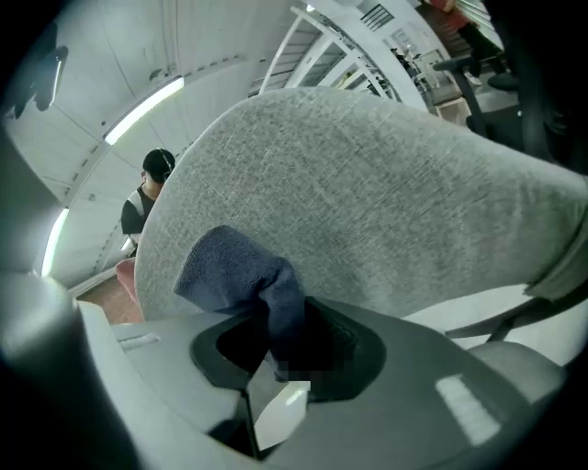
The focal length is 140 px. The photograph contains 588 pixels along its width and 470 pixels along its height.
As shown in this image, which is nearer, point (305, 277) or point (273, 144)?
point (273, 144)

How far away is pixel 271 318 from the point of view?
8.7 centimetres

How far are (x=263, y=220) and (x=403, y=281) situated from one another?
11.5 centimetres

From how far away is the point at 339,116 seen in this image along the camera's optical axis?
6.2 cm

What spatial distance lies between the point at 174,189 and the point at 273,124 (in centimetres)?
9.5

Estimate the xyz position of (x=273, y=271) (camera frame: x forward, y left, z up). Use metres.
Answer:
(0.096, 0.013, -0.028)

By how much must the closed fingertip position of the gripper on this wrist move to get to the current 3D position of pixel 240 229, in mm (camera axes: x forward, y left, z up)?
(0, 34, 54)

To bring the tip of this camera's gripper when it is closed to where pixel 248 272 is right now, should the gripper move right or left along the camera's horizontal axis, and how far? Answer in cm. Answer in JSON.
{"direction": "left", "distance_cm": 2.3}

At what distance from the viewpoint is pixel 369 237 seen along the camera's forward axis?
0.266ft

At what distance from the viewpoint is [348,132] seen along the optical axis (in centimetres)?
6.4

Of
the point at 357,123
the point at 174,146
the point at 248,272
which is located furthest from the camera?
the point at 174,146

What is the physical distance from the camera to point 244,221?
10.2 cm

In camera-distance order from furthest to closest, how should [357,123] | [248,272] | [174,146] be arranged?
[174,146] → [248,272] → [357,123]

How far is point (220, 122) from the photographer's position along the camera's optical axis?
0.247 feet

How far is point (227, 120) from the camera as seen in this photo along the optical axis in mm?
74

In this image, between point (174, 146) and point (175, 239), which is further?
point (174, 146)

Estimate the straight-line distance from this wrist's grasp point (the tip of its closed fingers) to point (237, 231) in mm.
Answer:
64

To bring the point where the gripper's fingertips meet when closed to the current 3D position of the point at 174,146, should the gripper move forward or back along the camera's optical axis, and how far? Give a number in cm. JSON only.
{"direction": "forward", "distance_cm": 212.8}

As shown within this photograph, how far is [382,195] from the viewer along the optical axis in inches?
2.82

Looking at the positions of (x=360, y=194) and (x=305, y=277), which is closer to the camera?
(x=360, y=194)

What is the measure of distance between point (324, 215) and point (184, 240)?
0.367ft

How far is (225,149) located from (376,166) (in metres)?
0.094

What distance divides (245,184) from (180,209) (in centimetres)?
6.4

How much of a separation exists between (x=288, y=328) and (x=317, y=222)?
0.075m

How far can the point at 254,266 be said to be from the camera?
0.307 ft

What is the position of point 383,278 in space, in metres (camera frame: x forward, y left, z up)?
(0.089, -0.068, -0.035)

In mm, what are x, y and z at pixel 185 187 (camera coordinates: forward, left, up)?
(91, 84, 35)
